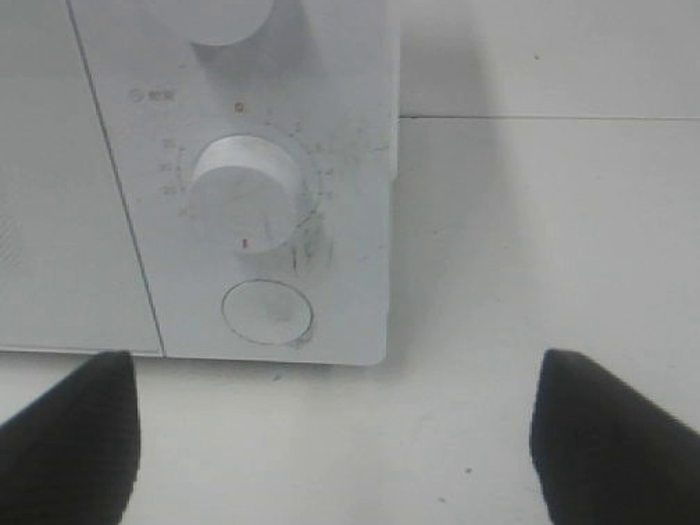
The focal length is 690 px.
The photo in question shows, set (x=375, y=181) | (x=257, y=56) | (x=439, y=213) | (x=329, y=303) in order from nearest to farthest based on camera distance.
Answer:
(x=257, y=56) → (x=375, y=181) → (x=329, y=303) → (x=439, y=213)

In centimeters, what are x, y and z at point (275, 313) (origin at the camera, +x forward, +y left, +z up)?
(27.5, 2.9, -2.0)

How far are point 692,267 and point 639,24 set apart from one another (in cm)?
33.8

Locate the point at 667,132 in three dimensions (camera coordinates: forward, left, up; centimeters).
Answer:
(48.4, -21.9, 9.0)

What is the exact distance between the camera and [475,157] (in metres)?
0.459

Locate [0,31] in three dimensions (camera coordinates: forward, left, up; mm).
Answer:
(205, 106, 70)

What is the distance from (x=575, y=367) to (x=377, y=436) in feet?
0.613

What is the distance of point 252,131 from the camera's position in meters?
0.221

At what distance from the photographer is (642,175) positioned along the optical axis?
17.47 inches

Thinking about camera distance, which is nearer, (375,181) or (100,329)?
(375,181)

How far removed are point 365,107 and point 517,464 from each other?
15.4 cm

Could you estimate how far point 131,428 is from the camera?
117 mm

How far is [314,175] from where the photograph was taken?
23.1 centimetres

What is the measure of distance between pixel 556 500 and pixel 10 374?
27.0 centimetres

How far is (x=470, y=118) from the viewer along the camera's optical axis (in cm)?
49.8

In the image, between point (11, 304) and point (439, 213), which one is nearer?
point (11, 304)

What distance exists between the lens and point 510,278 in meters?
0.365

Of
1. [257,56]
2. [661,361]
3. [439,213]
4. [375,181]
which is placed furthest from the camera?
[439,213]

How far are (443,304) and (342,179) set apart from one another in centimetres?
13.6

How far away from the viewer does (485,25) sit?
62.1 centimetres

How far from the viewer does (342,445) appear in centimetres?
28.4

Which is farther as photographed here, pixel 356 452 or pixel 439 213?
pixel 439 213

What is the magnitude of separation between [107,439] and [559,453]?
2.74 inches
